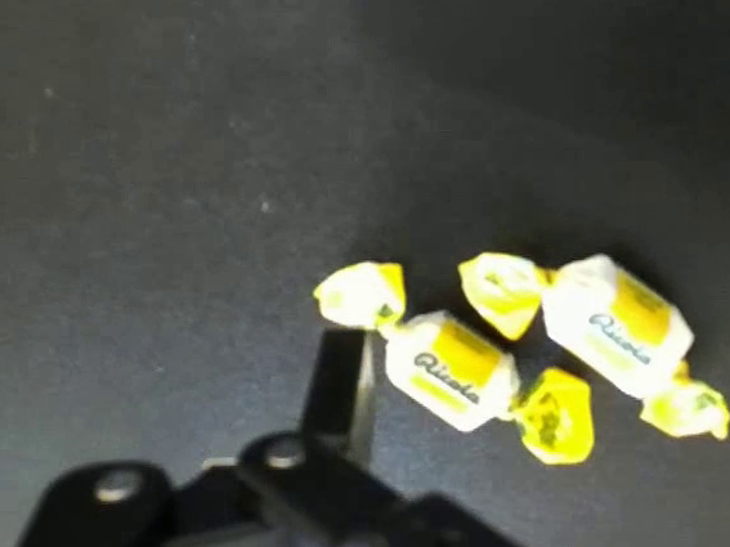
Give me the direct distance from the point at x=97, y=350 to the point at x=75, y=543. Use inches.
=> 4 inches.
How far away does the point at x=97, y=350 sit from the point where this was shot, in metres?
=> 0.21 metres.
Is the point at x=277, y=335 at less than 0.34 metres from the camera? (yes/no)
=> Yes.
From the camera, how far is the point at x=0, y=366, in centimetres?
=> 22 centimetres.
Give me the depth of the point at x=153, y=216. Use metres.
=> 0.19 metres.
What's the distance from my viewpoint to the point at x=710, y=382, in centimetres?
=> 18 centimetres.
